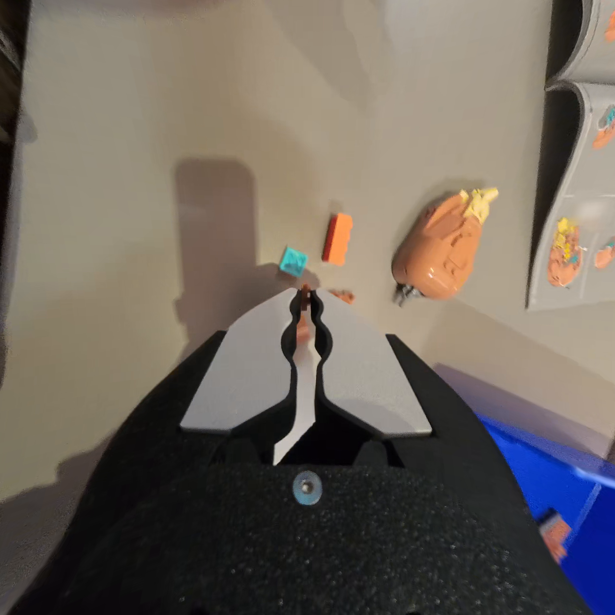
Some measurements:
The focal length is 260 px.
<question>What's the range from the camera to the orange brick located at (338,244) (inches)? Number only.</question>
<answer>7</answer>
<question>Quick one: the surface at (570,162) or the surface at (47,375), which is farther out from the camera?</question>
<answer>surface at (570,162)</answer>
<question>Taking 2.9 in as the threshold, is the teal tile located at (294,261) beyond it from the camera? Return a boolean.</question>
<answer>True</answer>
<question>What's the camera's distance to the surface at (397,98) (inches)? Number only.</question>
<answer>7</answer>
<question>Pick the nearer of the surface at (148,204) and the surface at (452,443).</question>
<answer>surface at (452,443)</answer>
